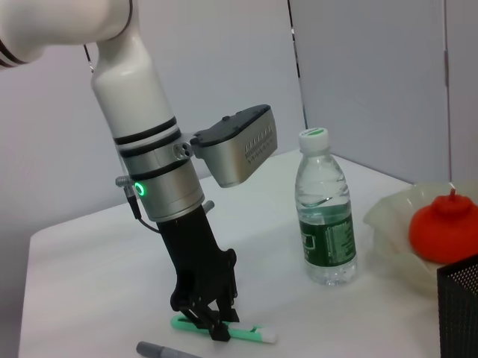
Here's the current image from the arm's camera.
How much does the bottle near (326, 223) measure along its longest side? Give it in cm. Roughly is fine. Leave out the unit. 18
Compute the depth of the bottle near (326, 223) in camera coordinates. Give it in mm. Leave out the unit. 482
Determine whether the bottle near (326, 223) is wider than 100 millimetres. no
